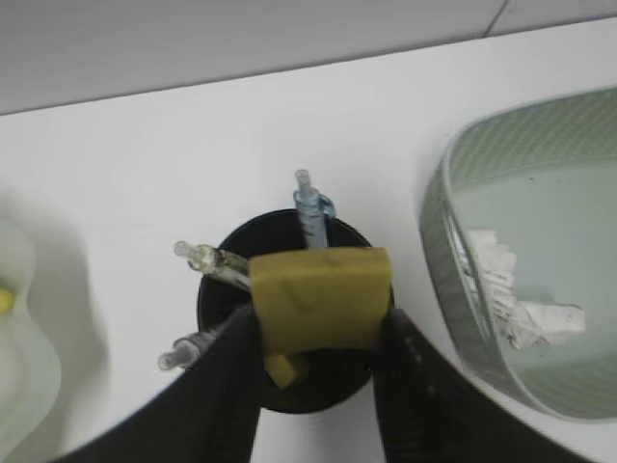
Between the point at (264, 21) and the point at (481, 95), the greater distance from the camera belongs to the point at (481, 95).
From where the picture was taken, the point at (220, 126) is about 32.9 cm away.
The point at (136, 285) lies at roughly 29.5 cm from the camera.
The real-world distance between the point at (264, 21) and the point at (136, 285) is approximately 18.1 cm.
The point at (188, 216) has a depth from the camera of 31.0 cm.
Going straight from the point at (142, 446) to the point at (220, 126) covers 28.4 cm.
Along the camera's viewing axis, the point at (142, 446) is 6.4 cm out.
